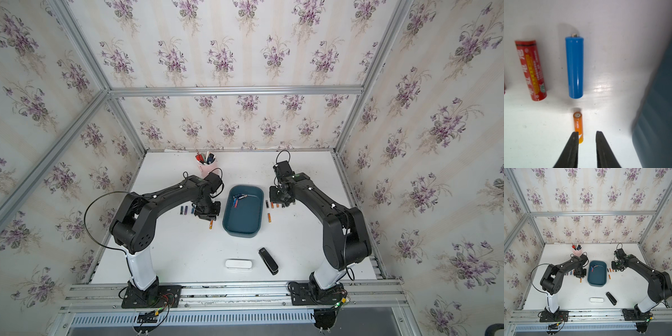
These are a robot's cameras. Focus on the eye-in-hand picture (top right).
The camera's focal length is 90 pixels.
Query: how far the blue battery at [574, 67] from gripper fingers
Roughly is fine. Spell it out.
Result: Seven centimetres.
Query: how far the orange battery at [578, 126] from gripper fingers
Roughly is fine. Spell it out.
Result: Two centimetres.
